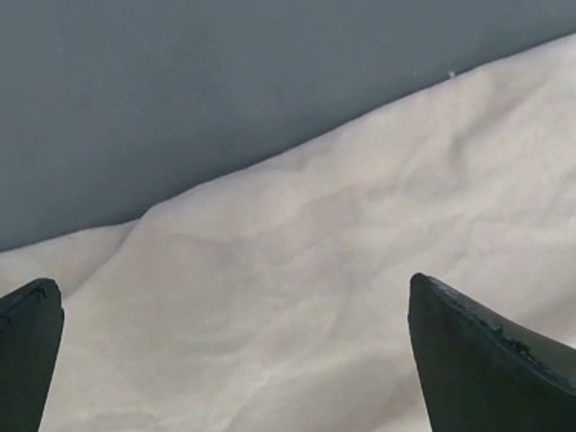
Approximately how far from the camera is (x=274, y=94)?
0.24 meters

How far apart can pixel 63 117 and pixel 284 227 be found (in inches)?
3.77

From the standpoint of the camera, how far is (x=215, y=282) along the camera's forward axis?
8.70 inches

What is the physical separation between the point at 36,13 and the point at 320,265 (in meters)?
0.15

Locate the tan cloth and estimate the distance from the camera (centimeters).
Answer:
(343, 307), 23.1 centimeters

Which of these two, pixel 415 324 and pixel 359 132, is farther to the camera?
pixel 359 132

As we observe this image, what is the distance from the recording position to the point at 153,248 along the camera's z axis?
215mm

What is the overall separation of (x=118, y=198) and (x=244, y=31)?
3.31 inches

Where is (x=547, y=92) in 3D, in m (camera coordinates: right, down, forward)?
(0.105, -0.050, 0.254)

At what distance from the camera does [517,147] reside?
0.25 m

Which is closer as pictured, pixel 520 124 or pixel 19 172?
pixel 19 172

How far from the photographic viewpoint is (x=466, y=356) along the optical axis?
0.375 feet

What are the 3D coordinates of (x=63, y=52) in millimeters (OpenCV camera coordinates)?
(-89, -64, 228)

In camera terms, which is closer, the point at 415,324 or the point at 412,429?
the point at 415,324

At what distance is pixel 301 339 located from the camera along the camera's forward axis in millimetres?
228

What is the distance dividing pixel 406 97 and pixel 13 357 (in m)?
0.18

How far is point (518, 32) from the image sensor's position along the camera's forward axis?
26.4 centimetres

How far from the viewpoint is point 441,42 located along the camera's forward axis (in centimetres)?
25.7
